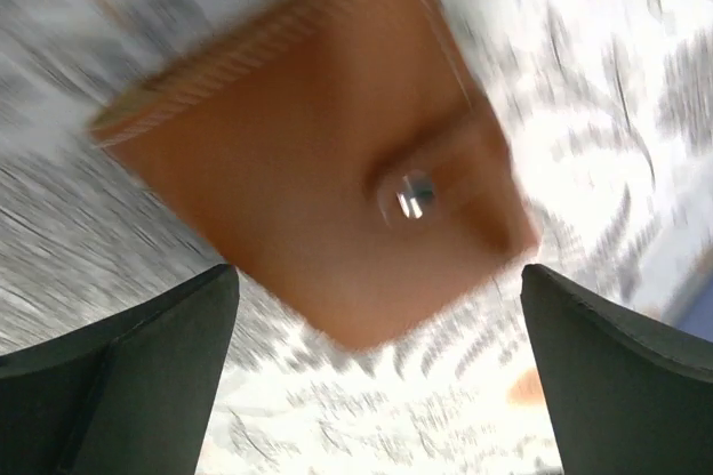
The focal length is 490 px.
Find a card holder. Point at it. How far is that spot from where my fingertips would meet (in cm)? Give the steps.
Where the fingertips would meet: pixel (381, 268), depth ~ 14.9 cm
Card holder: pixel (313, 141), depth ~ 11.3 cm
Ahead = object depth - fingertip depth = 11.3 - 14.9 = -3.6 cm
Right of the fingertips ~ -1.5 cm
Down from the fingertips ~ -3.4 cm
Distance = sqrt(ahead**2 + right**2 + down**2) = sqrt((-3.6)**2 + (-1.5)**2 + (-3.4)**2) = 5.2 cm
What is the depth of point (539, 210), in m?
0.172
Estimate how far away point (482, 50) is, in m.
0.129
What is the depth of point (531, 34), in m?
0.130
